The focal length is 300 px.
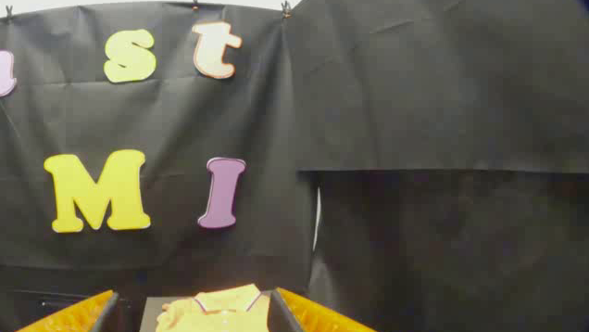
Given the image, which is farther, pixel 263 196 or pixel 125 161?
pixel 263 196

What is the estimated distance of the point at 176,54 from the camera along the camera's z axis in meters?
0.974

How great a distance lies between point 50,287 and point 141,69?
100.4 cm

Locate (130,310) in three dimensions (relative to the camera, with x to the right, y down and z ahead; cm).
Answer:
(-56.6, 62.3, 85.7)

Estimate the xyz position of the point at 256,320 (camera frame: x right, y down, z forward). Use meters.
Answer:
(-0.054, 0.364, 0.540)

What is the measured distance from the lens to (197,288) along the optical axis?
3.209ft

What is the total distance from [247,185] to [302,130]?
1.012 ft

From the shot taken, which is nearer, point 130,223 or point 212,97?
point 130,223

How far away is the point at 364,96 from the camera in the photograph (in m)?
0.828

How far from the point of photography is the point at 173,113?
3.114 feet

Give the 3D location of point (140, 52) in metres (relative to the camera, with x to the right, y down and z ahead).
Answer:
(-0.525, -0.490, 0.908)

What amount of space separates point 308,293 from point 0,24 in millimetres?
1808

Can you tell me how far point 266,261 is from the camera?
41.78 inches

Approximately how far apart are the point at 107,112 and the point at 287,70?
70.8 cm

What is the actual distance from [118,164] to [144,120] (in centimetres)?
19.7

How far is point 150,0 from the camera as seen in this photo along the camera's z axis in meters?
0.937

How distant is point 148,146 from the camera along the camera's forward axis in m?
0.906

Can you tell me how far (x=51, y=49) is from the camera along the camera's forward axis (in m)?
0.744

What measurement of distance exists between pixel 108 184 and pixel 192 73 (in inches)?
21.44

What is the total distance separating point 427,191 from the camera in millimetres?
725
